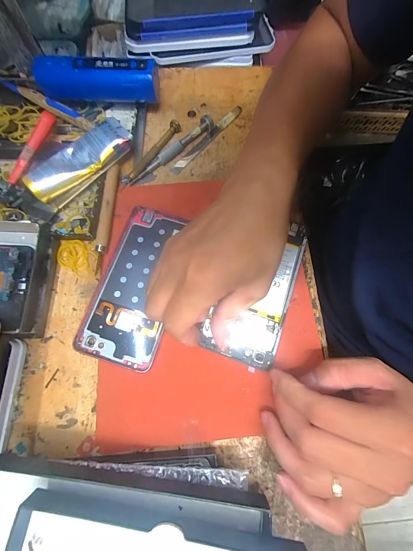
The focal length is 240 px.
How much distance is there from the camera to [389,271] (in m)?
0.259

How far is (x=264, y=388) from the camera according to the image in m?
0.213

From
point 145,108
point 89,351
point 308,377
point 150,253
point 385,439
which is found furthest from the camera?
point 145,108

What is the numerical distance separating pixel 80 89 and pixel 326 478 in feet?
1.377

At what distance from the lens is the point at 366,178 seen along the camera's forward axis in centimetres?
68.3

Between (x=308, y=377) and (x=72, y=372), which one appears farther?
(x=72, y=372)

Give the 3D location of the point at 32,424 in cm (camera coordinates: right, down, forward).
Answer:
(-14.7, 12.7, 20.4)

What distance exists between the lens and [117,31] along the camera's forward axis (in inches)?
17.57

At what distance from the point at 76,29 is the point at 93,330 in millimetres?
603

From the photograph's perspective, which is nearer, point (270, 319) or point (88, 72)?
point (270, 319)

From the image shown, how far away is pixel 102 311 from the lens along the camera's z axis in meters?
0.222

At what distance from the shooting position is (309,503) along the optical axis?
0.532ft

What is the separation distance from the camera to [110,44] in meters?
0.461

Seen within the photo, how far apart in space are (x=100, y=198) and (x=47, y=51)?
0.450m

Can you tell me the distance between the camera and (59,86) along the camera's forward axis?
0.869 ft

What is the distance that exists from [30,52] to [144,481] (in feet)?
1.443

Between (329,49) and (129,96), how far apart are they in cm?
21.0

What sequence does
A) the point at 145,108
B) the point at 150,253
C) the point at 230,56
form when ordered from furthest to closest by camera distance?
the point at 230,56 → the point at 145,108 → the point at 150,253

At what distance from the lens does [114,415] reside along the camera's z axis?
0.672 ft

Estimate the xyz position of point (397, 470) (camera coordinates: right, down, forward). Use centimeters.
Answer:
(11.7, 11.9, 14.7)

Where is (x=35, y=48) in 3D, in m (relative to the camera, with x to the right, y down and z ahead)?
(-0.198, -0.264, 0.280)

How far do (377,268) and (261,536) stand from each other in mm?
261
